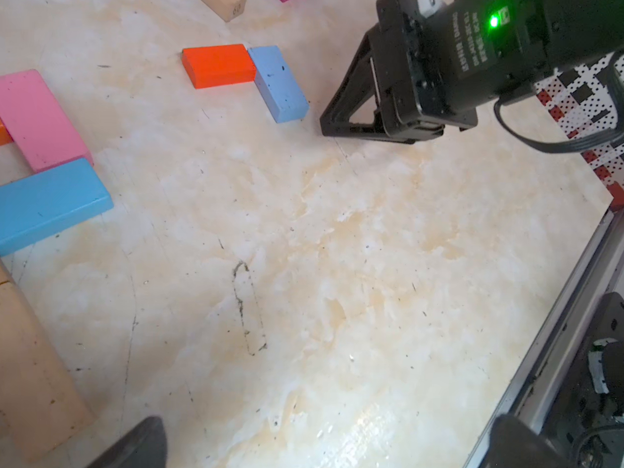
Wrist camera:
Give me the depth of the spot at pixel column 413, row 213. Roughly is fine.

30 cm

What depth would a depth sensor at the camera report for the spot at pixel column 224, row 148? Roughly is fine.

25 cm

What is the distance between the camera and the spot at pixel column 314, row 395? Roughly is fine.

21 cm

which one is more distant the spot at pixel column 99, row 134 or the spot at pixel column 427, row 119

the spot at pixel column 99, row 134

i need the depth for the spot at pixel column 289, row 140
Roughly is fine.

28 cm

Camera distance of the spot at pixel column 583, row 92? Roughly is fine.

47 cm

